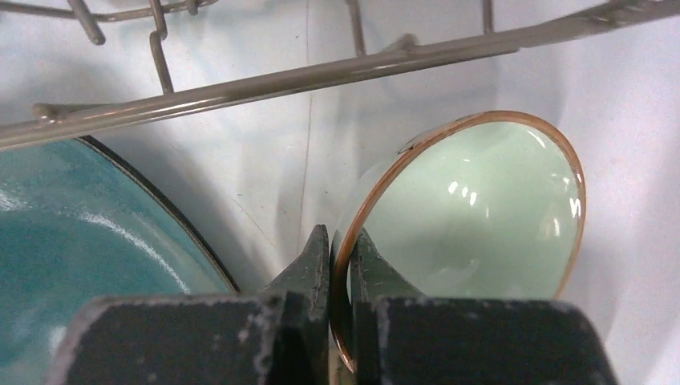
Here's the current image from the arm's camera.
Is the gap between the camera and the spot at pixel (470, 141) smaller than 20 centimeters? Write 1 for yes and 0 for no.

1

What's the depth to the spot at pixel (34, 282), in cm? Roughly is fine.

About 17 centimeters from the camera.

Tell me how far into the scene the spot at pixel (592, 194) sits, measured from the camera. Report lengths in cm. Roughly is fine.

Depth: 21 centimeters.

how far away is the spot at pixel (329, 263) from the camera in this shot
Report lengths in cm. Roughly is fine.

The camera is 11 centimeters from the spot at pixel (329, 263).

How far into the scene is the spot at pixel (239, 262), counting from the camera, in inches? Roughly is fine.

Depth: 8 inches.

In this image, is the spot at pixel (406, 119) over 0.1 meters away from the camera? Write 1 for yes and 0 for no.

1

